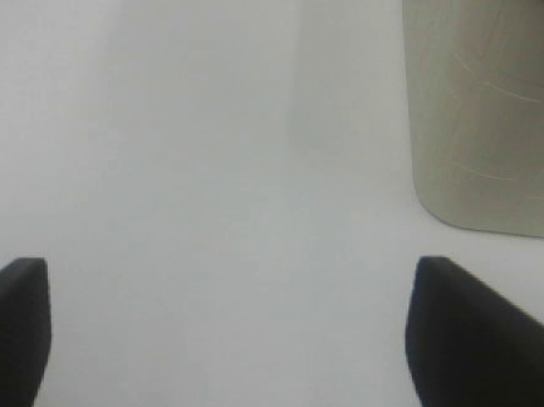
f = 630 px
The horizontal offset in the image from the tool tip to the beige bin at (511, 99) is 14 cm right.
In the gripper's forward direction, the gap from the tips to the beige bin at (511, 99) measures 18 cm.
